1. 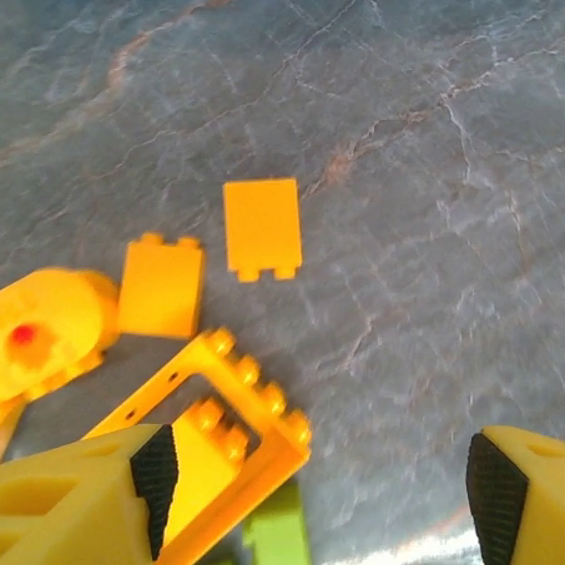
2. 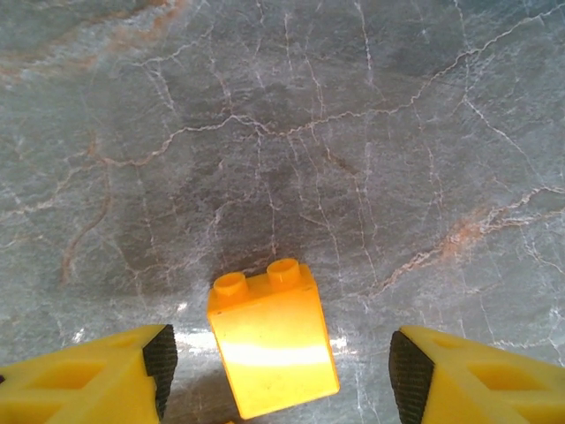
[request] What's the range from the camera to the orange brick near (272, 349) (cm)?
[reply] 9.8 cm, roughly.
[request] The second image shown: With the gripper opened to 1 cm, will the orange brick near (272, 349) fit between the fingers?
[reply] no
